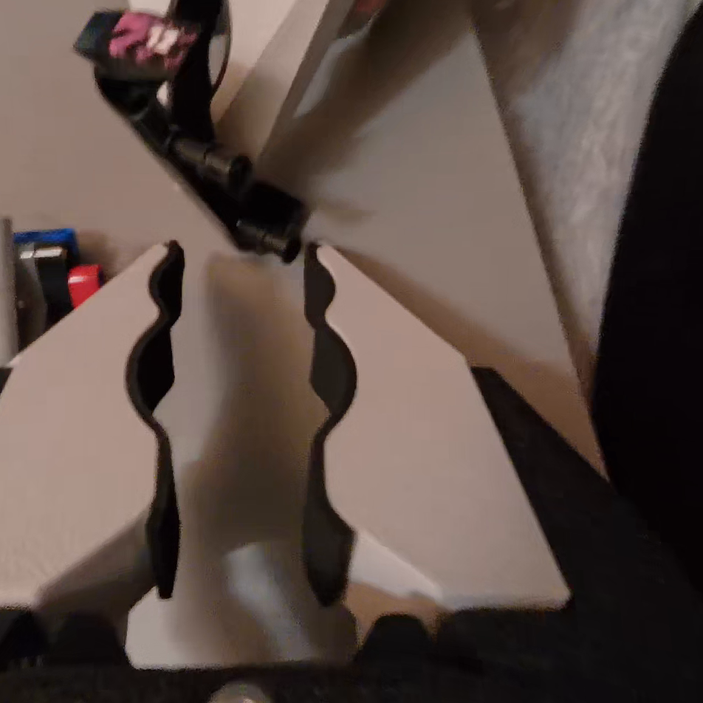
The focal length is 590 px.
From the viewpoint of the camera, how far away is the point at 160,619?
14.1cm

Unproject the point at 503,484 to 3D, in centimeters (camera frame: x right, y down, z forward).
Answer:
(1.8, 1.6, 8.2)

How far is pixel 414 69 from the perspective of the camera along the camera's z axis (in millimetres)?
166

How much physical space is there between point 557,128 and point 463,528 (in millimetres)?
169

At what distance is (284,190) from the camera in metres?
0.16

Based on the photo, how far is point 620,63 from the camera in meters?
0.20

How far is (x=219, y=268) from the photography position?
16.0 centimetres

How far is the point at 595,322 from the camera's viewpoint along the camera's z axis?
0.592 feet

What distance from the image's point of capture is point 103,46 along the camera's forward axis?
0.323ft

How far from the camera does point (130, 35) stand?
98 millimetres

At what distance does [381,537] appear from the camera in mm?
72

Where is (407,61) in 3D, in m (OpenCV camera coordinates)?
(0.013, -0.082, 0.167)

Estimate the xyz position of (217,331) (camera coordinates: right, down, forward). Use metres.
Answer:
(-0.038, -0.006, 0.156)
